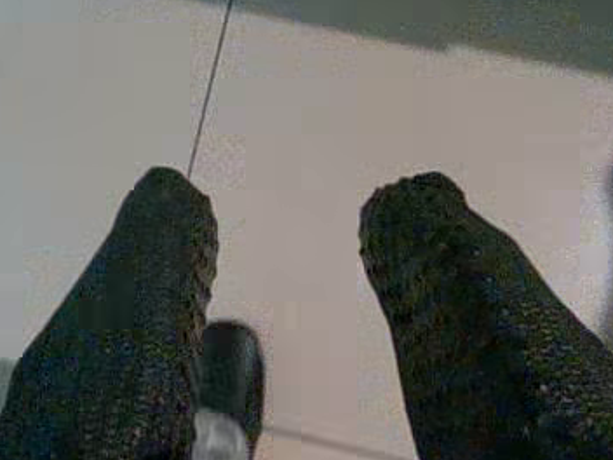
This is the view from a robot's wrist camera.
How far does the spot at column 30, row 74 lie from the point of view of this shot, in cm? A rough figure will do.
About 63 cm
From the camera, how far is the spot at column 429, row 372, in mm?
About 86 mm
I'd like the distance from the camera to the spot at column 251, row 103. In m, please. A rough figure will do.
About 0.63 m
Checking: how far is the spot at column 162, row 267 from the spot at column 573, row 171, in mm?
About 627 mm
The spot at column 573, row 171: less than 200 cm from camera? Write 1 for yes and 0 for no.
1
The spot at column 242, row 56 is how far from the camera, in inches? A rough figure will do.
About 25 in
